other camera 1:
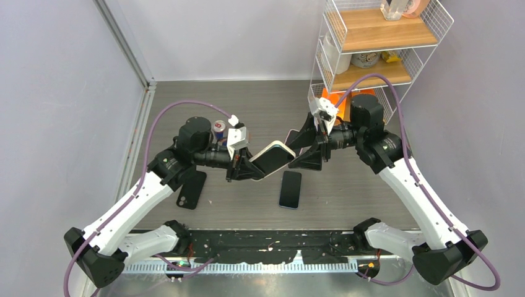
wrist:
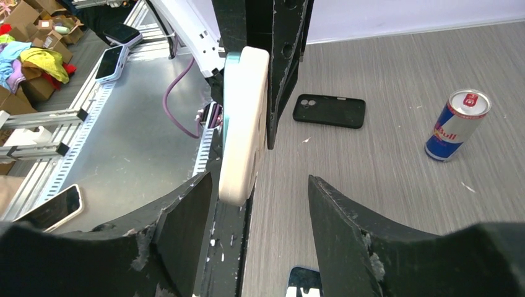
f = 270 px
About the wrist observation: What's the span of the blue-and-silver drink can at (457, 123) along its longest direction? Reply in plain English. It's about 5.2 inches long.
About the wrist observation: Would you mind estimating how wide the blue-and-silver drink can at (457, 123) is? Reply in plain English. 2.3 inches, roughly.
